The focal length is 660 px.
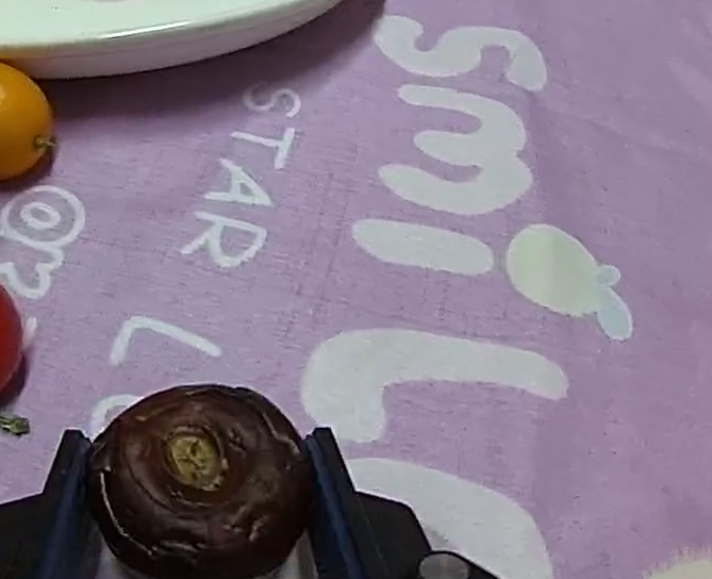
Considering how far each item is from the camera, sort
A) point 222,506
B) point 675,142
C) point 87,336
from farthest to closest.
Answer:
point 675,142
point 87,336
point 222,506

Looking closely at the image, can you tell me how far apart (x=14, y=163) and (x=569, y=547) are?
17.9 centimetres

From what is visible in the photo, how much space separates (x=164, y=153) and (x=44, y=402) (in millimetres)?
89

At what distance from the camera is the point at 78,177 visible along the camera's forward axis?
0.182 meters

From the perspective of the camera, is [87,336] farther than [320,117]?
No

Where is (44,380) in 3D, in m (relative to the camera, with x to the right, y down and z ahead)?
(-0.074, 0.022, 0.143)

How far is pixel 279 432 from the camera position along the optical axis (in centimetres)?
11.4

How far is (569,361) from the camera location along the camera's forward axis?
169mm

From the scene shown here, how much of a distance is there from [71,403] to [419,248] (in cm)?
10.2

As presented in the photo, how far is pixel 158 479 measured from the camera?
103 millimetres

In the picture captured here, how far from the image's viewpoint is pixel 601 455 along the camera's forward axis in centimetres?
15.3

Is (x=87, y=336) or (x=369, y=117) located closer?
(x=87, y=336)

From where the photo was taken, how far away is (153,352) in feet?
0.500

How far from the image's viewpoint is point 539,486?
0.146 m

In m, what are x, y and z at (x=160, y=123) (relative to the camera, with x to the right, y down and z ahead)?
(-0.062, -0.054, 0.201)

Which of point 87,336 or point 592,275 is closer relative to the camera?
point 87,336

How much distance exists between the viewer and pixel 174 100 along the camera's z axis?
0.210 metres

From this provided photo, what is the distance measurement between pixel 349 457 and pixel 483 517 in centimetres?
3.4

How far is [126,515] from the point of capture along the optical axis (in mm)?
100

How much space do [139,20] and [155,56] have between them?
51mm

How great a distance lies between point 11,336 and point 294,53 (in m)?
0.155

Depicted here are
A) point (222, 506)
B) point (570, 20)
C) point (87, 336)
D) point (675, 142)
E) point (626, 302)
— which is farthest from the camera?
point (570, 20)

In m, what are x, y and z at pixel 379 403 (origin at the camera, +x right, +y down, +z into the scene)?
(0.006, 0.027, 0.155)
